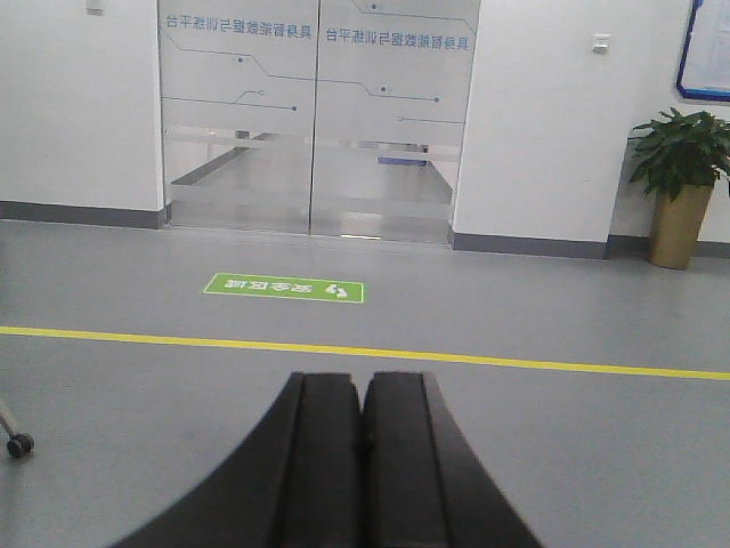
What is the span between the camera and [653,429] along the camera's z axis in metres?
1.755

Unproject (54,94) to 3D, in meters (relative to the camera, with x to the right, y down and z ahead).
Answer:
(-1.736, -0.898, 3.257)

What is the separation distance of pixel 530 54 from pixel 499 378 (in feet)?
6.683

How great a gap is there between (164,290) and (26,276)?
0.679 metres

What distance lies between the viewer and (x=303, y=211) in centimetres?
351.8

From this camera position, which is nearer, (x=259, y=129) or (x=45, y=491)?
(x=45, y=491)

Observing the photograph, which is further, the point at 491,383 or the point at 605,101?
the point at 605,101

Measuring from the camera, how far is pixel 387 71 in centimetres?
327.2

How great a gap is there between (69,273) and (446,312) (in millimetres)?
1813

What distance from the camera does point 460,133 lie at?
11.057 ft

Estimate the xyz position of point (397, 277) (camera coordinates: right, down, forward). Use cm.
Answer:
(22.4, 14.9, 292.1)

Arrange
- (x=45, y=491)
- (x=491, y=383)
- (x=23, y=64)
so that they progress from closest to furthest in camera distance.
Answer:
(x=45, y=491) < (x=491, y=383) < (x=23, y=64)

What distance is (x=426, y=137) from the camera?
3.378 metres

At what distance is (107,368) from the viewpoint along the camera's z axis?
1.904m

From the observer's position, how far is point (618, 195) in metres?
3.519

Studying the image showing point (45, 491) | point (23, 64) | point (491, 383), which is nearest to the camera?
point (45, 491)

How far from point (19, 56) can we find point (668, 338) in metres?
3.638

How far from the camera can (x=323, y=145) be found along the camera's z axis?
3402 millimetres

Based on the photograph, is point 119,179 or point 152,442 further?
point 119,179

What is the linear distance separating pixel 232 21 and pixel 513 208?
6.519 ft

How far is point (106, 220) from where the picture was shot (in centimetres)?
348.4

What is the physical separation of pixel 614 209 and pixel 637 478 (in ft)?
7.736

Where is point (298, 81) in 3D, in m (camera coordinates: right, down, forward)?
(-0.330, -0.985, 3.298)
